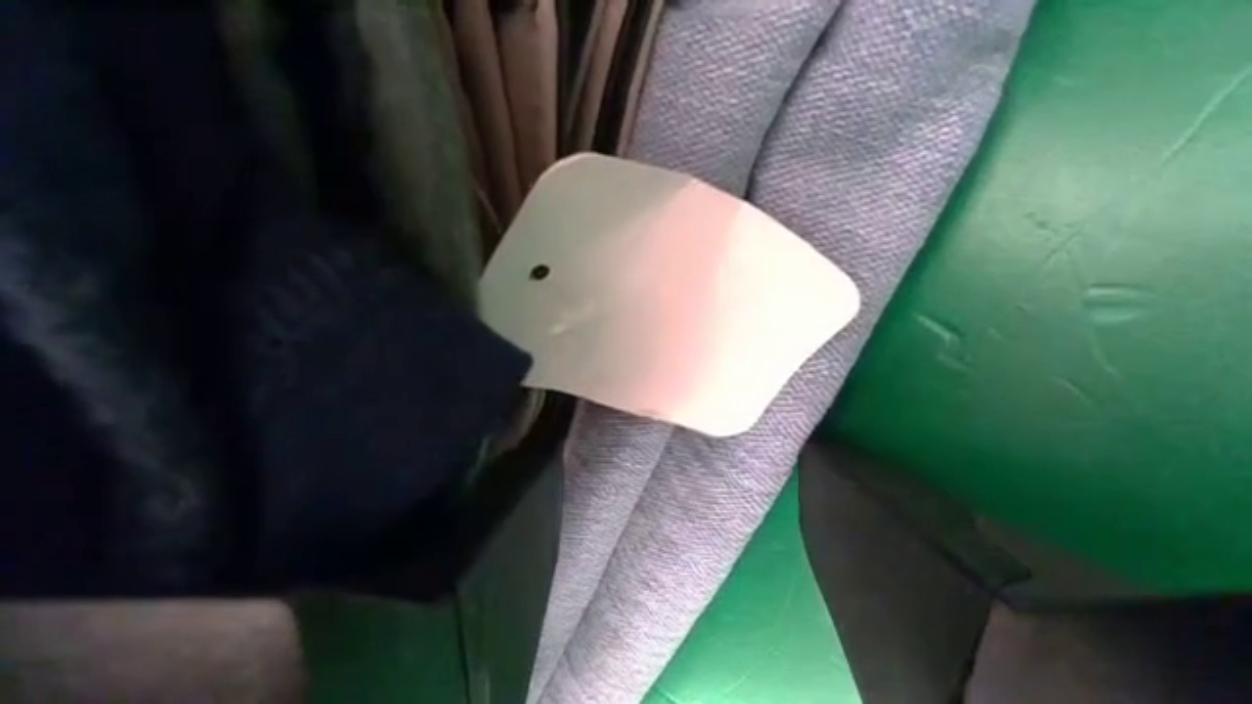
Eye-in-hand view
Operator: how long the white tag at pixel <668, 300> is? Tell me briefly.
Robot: I make the white tag at pixel <668, 300> about 49 millimetres.
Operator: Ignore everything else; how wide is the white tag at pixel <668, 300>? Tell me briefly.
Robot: 34 millimetres or so.
